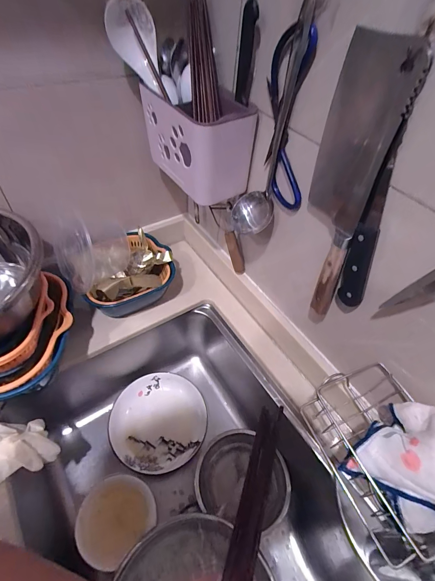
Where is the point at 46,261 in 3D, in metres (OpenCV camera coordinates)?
(-0.341, -0.058, 0.611)

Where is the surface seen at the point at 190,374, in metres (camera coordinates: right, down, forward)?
(-0.066, 0.208, 0.758)

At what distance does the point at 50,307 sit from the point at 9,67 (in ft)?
1.353

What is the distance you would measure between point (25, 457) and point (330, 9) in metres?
0.656

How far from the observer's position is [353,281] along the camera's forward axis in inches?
14.97

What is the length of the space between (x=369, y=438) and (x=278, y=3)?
493 mm

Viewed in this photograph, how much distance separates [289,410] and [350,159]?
0.405 metres

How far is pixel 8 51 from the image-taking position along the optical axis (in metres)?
0.483

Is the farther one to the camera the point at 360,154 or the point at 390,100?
the point at 360,154

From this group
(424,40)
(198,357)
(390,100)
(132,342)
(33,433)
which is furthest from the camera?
(198,357)

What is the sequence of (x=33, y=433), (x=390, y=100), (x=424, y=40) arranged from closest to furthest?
(x=424, y=40)
(x=390, y=100)
(x=33, y=433)

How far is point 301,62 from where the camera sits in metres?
0.328

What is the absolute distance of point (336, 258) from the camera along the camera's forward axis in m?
0.373

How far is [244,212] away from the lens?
477mm

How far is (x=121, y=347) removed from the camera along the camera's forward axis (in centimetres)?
68.1

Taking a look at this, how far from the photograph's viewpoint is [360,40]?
0.280 metres

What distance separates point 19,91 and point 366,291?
0.665m

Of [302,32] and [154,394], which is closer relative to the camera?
[302,32]

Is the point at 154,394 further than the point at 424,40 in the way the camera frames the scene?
Yes

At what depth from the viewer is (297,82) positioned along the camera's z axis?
0.346m

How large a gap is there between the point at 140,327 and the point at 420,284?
1.538 feet

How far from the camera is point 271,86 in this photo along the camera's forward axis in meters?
0.372

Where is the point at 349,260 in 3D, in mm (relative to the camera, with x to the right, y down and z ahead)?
(160, -36, 369)
